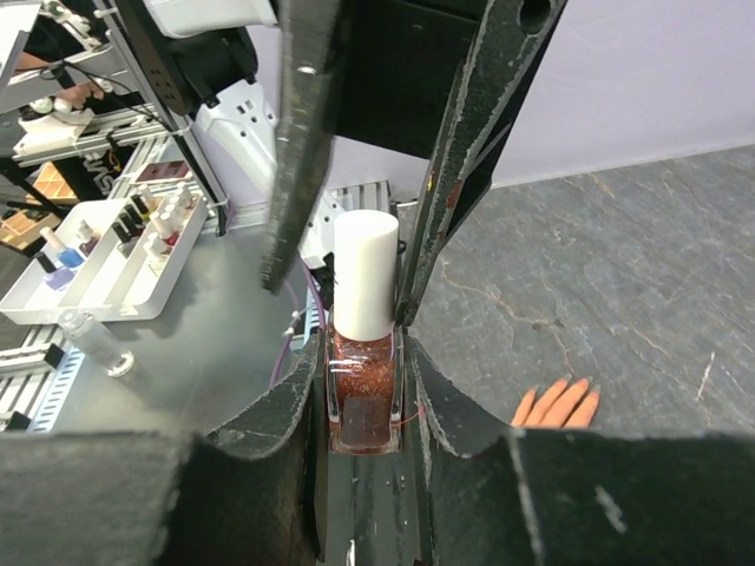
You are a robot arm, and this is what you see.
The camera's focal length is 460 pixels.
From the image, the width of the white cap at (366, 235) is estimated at 0.6 inches.
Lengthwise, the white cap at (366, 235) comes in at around 1.3 inches.
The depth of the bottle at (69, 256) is 30.3 inches.
